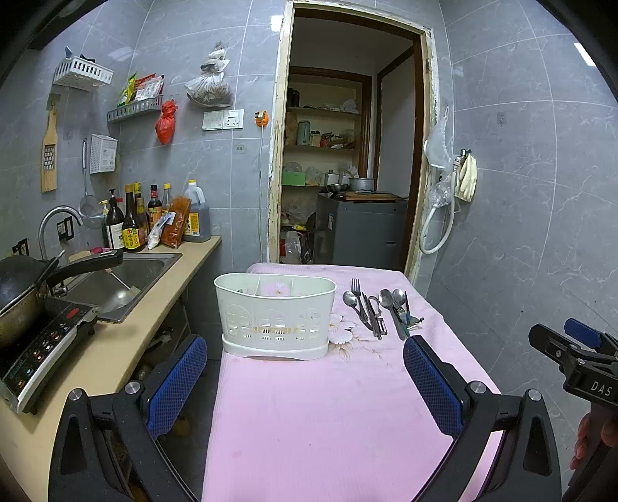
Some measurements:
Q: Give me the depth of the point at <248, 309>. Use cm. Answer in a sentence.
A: The point at <248, 309> is at a depth of 33.3 centimetres.
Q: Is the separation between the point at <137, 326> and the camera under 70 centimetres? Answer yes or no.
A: Yes
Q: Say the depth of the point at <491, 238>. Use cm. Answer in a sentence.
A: Along the camera's viewing axis, the point at <491, 238> is 71.4 centimetres out.
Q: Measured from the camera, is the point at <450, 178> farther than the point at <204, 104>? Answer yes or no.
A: Yes
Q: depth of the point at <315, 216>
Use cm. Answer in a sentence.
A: The distance from the camera to the point at <315, 216> is 189.3 centimetres.
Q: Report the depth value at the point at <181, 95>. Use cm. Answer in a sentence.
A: Relative to the camera, the point at <181, 95> sits at a depth of 69.7 centimetres.
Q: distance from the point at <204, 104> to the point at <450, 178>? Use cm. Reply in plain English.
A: Straight-line distance, the point at <204, 104> to the point at <450, 178>: 102.7 centimetres.
